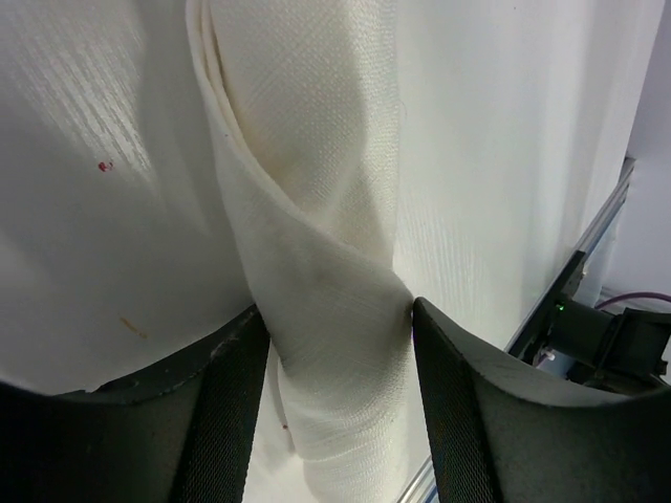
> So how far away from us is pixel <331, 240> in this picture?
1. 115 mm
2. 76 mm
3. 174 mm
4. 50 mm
1. 115 mm
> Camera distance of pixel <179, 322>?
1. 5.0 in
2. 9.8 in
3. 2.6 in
1. 5.0 in
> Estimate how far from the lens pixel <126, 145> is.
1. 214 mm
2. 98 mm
2. 98 mm
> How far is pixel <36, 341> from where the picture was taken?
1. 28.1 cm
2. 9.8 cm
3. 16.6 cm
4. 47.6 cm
2. 9.8 cm
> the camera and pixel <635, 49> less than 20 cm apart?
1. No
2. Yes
1. No
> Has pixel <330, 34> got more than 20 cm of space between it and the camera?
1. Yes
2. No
2. No
